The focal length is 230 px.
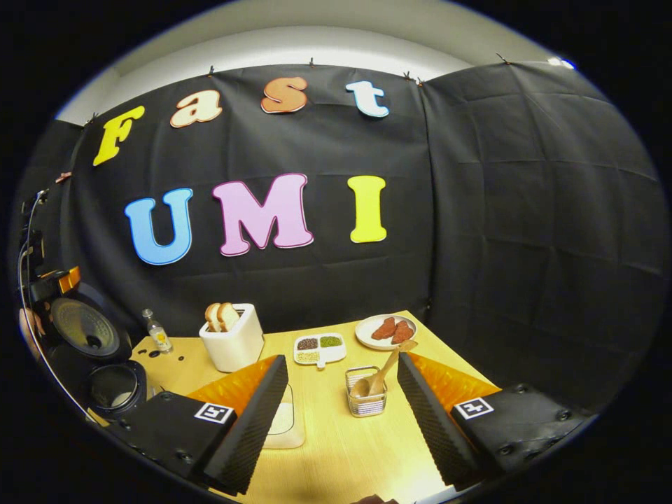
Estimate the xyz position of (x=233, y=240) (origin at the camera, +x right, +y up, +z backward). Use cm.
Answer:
(-37.3, 4.9, -75.6)

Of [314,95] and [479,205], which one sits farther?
[479,205]

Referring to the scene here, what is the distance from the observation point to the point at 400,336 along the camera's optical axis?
2.020 ft

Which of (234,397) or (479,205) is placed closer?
(234,397)

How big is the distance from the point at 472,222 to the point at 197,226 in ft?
3.879

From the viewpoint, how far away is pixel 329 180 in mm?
847

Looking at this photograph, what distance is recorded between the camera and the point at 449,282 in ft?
3.266

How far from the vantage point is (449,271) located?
3.260 ft

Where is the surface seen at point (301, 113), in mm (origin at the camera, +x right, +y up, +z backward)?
(-149, 662, -769)

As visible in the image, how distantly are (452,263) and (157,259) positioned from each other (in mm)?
1286

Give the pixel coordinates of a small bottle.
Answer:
(155, 332)

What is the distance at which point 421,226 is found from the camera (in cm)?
101.6

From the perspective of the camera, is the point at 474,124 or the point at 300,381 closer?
the point at 300,381

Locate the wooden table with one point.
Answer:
[338,447]

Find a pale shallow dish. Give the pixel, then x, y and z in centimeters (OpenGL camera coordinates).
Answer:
(283, 423), at (-11.2, -40.1, -32.1)

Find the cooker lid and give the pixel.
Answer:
(85, 329)

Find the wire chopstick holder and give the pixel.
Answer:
[367,402]

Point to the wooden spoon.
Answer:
[386,365]

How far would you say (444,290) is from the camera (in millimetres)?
1013

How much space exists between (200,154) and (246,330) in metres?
0.727

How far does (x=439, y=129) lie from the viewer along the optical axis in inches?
39.06

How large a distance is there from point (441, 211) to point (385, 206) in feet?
1.008

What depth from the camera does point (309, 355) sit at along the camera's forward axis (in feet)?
1.892
